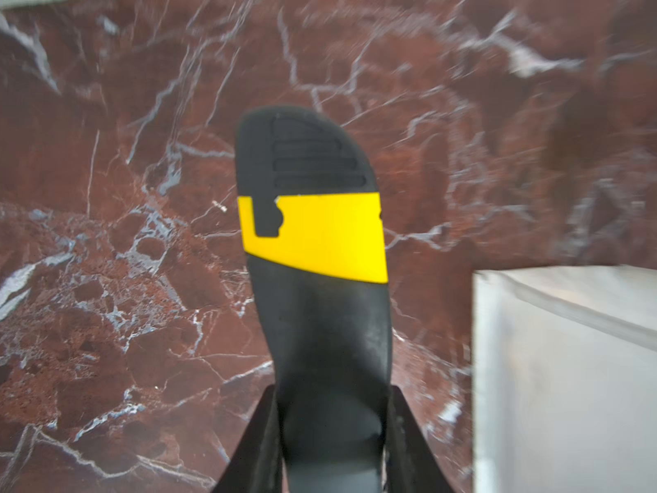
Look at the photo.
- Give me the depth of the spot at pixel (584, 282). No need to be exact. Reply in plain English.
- Depth: 224 mm.
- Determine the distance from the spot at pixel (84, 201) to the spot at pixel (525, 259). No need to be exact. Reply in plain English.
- Close to 360 mm.
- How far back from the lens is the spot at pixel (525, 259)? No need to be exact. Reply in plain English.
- The camera is 239 mm from the spot at pixel (525, 259).
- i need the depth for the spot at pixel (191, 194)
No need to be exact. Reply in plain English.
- About 217 mm from the camera.
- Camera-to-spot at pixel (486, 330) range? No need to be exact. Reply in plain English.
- The depth is 231 mm.
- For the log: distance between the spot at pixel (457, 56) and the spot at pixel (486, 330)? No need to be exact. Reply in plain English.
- Best guess: 219 mm.
